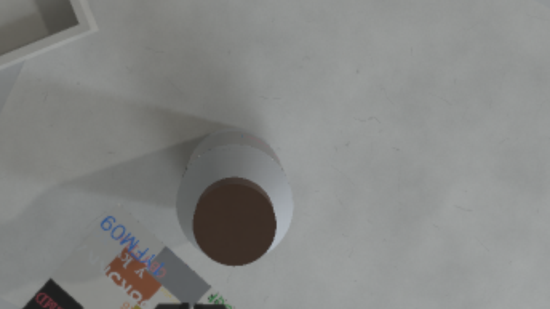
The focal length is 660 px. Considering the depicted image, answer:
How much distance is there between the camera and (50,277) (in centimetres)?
33.9

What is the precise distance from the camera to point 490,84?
337 mm

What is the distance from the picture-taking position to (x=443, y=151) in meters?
0.341

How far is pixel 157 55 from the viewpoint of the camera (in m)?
0.325

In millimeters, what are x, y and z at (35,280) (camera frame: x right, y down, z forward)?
(-124, 66, 339)

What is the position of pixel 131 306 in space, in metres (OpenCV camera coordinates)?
(-0.075, 0.079, 0.344)

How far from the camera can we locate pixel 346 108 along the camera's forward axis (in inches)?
13.17

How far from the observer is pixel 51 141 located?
328 mm

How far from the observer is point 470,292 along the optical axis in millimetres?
353

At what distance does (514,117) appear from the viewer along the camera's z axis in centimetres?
34.0
